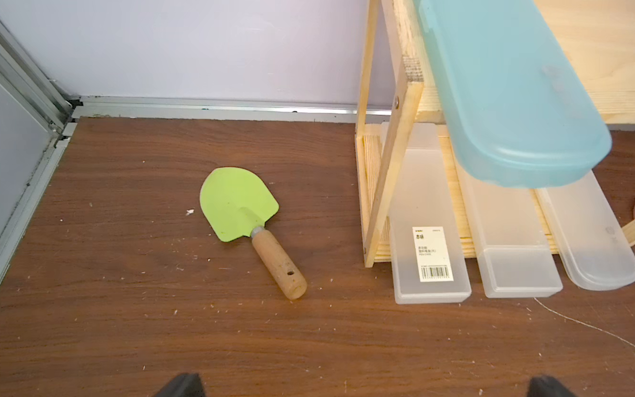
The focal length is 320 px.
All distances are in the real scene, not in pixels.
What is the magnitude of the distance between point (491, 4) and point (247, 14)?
30.1 centimetres

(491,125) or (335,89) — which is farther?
(335,89)

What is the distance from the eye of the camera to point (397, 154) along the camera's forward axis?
196 mm

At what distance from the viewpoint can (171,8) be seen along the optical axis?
39.9 centimetres

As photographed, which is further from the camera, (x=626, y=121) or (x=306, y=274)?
(x=306, y=274)

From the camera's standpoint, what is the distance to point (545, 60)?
15.3 cm

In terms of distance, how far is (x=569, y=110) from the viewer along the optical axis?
137 millimetres

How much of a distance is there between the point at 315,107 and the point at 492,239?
0.970ft

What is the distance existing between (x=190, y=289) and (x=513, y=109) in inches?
12.87

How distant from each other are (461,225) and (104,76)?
501 mm

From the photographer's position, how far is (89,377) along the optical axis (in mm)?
314

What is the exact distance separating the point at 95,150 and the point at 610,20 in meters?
0.54

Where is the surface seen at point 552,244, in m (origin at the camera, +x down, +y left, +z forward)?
(0.048, -0.264, 0.322)

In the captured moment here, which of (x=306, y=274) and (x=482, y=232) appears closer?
(x=482, y=232)

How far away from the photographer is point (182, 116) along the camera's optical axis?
47.6cm

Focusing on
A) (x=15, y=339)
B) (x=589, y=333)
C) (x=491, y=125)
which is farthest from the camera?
(x=15, y=339)

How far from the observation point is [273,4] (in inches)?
15.08

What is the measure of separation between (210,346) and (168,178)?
19.7cm

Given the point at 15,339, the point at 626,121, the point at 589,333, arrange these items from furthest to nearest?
the point at 15,339 → the point at 589,333 → the point at 626,121

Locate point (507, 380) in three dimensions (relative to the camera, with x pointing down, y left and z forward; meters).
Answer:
(0.165, -0.185, 0.288)

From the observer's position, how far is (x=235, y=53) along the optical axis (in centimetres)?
43.9

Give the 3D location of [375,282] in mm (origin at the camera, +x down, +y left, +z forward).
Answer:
(85, -65, 341)

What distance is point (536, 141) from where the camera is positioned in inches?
5.13
